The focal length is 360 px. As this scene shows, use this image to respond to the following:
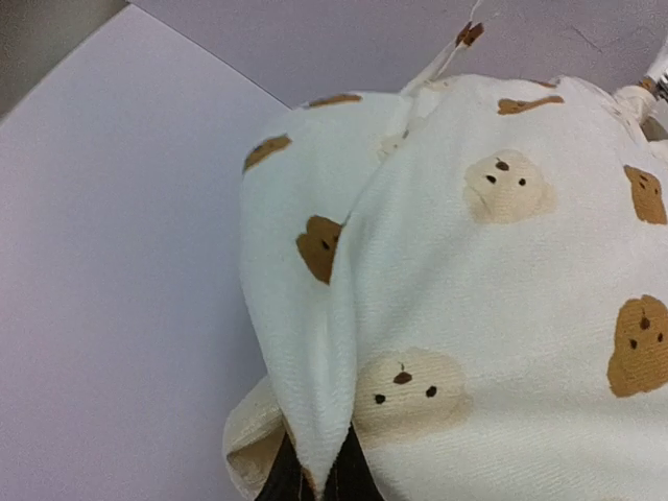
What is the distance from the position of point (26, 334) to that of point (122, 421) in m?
0.189

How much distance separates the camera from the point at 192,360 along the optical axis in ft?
1.699

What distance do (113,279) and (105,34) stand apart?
20.58 inches

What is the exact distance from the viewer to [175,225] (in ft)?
1.856

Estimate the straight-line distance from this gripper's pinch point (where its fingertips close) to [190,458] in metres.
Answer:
0.509

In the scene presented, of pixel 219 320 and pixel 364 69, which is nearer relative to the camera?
pixel 219 320

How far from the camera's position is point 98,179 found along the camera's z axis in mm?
497

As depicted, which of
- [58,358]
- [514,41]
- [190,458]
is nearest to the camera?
[58,358]

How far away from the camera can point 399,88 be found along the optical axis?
2.339ft

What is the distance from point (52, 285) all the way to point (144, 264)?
0.154 metres

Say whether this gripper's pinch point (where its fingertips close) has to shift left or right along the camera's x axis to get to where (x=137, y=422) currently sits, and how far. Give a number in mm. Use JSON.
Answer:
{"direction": "left", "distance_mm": 278}

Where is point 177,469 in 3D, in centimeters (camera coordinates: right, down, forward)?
(-22.7, 34.8, 44.2)

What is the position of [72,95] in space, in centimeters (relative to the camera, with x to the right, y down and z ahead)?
(-46.0, -27.2, 49.5)

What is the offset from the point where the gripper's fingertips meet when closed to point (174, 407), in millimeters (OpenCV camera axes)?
(-231, 199, 382)

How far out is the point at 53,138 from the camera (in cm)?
46.0

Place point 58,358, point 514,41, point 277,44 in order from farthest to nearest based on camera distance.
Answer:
1. point 277,44
2. point 514,41
3. point 58,358

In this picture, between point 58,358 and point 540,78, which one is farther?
point 540,78

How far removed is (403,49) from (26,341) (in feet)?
2.722

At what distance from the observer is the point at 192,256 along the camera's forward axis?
57.1 cm

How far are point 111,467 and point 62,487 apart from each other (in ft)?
0.287

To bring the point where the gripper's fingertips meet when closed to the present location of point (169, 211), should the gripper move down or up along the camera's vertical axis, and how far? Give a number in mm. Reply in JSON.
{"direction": "up", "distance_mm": 109}

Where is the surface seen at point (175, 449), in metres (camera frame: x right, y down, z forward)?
(-0.229, 0.316, 0.451)

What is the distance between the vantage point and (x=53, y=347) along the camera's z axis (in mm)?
388

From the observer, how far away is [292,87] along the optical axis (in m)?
0.774

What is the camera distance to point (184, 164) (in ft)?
1.989

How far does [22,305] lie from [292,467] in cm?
52.6

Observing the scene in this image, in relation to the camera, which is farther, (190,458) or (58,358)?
(190,458)
